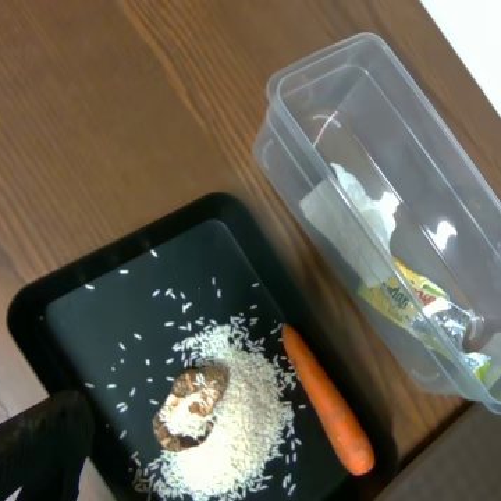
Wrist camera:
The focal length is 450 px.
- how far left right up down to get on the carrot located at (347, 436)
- Move 0.034 m right and 0.225 m down.
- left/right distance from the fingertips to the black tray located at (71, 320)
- About 0.176 m left, I think.
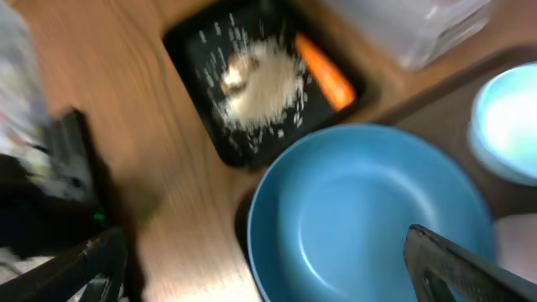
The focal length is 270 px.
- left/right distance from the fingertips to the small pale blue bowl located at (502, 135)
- About 0.246 m right, I think.
